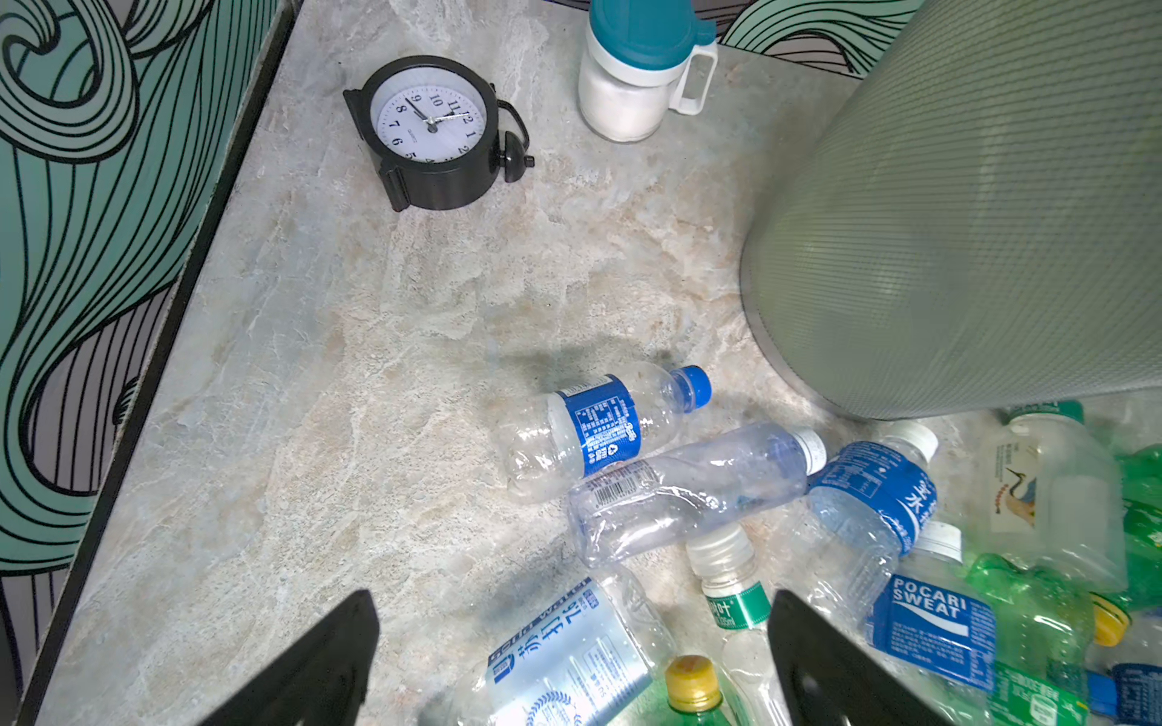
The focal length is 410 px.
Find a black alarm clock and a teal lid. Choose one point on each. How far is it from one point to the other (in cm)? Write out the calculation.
Black alarm clock: at (425, 109), depth ≈ 32.4 cm
Teal lid: at (651, 34), depth ≈ 30.5 cm
Gap across the image ≈ 18.1 cm
Depth gap = 32.4 - 30.5 = 1.9 cm
Straight-line distance = √(gap across the image² + depth gap²) = √(18.1² + 1.9²) = 18.2 cm
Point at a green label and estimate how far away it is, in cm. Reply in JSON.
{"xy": [740, 611], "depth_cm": 25.0}
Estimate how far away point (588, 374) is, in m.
0.319
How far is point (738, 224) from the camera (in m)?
0.374
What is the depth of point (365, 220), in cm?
32.4
